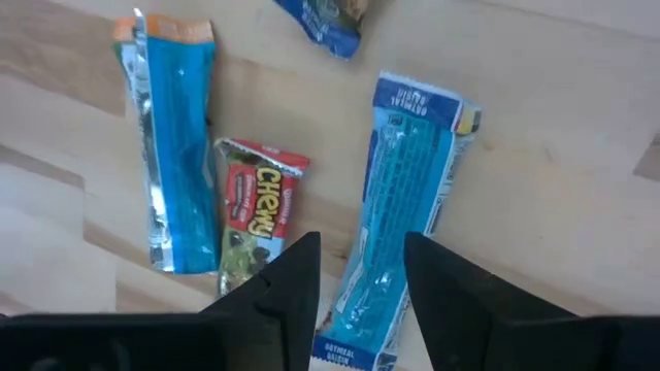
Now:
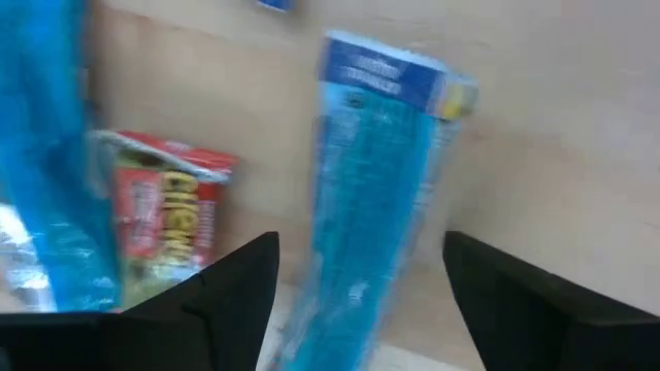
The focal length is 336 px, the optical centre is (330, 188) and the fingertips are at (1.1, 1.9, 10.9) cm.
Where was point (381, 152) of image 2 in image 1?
[412, 155]
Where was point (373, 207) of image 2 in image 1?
[406, 195]
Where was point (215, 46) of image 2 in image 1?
[298, 81]
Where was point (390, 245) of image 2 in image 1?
[417, 225]
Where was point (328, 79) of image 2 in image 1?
[377, 105]
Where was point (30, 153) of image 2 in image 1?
[173, 153]
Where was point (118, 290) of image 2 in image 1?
[217, 254]
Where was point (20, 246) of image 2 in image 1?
[158, 216]
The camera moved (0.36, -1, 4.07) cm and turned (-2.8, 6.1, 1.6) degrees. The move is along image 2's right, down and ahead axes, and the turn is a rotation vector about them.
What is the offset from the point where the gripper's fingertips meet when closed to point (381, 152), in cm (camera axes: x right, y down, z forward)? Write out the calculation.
In image 1: (412, 155)
Lens distortion: small
Corrected for the turn = (412, 155) rotated by (2.8, -6.1, -1.6) degrees = (374, 137)
Parallax in y = 137 - 152 = -15 px
Pixels from centre = 137 - 188 = -51 px
Depth = (focal length * move down - pixels from centre * move ahead) / parallax = (336 * (-1) - (-51) * 4.07) / (-15) = (-336 - (-207.57)) / (-15) = -128.43 / (-15) = 8.6 cm
Right of the camera = (x - centre x) * depth / focal length = (381 - 330) * 8.6 / 336 = 1.3 cm
Down from the camera = (y - centre y) * depth / focal length = (152 - 188) * 8.6 / 336 = -0.9 cm
Offset = (right, down, depth) - fingertips = (1.3, -0.9, 8.6) - (1.1, 1.9, 10.9) = (0.2, -2.8, -2.3) cm
Is that point where the fingertips would close? no
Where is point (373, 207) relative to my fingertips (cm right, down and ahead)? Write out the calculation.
In image 1: (406, 195)
Lens distortion: small
Corrected for the turn = (406, 195) rotated by (2.8, -6.1, -1.6) degrees = (369, 177)
Parallax in y = 177 - 207 = -30 px
Pixels from centre = 177 - 188 = -11 px
Depth = (focal length * move down - pixels from centre * move ahead) / parallax = (336 * (-1) - (-11) * 4.07) / (-30) = (-336 - (-44.77)) / (-30) = -291.23 / (-30) = 9.7 cm
Right of the camera = (x - centre x) * depth / focal length = (373 - 330) * 9.7 / 336 = 1.2 cm
Down from the camera = (y - centre y) * depth / focal length = (207 - 188) * 9.7 / 336 = 0.5 cm
Offset = (right, down, depth) - fingertips = (1.2, 0.5, 9.7) - (1.1, 1.9, 10.9) = (0.1, -1.4, -1.2) cm
Is that point where the fingertips would close? maybe
